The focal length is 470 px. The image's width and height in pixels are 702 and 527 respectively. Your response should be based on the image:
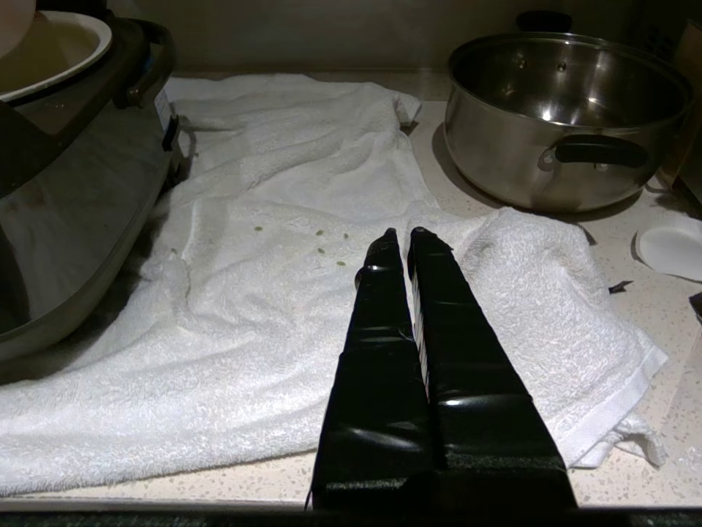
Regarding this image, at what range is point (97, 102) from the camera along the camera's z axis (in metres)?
0.339

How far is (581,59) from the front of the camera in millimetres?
558

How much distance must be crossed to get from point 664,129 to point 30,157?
1.613 ft

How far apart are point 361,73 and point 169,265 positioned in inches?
17.28

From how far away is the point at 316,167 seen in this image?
0.541m

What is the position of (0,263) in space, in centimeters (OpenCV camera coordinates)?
(-20.7, 0.0, 28.5)

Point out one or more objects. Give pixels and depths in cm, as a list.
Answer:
- steel pan (562, 110): 57.4 cm

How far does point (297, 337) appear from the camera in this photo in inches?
14.75

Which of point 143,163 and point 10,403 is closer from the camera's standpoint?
point 10,403

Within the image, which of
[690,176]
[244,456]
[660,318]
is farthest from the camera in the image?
[690,176]

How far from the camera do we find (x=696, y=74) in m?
0.467

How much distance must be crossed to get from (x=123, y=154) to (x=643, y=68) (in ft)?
1.771

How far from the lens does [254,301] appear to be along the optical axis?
400 mm

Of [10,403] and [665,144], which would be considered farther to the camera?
[665,144]

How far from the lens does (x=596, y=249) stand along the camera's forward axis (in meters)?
0.454

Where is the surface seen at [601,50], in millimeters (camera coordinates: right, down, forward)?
(301, -255, 544)

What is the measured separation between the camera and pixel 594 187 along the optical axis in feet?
1.459

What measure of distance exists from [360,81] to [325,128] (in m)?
0.141
